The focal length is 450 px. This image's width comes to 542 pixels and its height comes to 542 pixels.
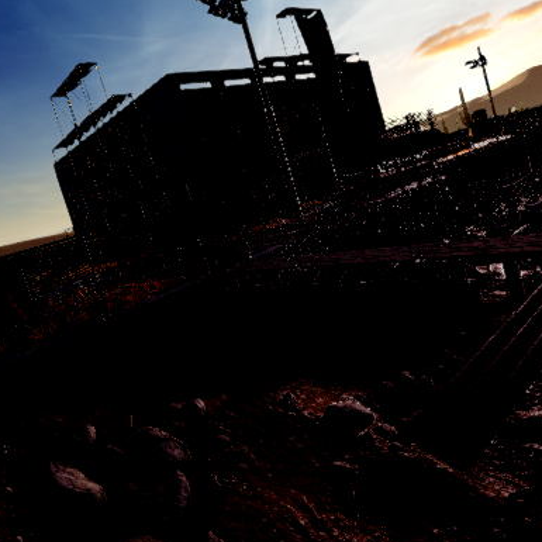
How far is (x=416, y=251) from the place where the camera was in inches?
435

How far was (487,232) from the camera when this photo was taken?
35.7 meters

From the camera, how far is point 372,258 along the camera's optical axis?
11691 mm

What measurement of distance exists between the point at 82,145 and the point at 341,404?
37.6 metres

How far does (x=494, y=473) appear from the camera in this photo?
44.4ft

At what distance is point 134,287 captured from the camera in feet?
55.4

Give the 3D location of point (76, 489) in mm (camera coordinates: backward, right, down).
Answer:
(-9433, -3938, 4307)

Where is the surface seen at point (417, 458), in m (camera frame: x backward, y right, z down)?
(-12.72, 3.83, 4.84)

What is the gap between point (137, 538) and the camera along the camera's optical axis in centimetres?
913

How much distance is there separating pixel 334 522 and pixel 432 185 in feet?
66.2

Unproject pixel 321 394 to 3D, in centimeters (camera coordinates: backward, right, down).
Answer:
(-1731, 181, 443)

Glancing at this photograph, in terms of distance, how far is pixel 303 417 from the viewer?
14510mm

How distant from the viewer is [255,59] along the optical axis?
19.2 m

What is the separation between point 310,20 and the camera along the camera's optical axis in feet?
119
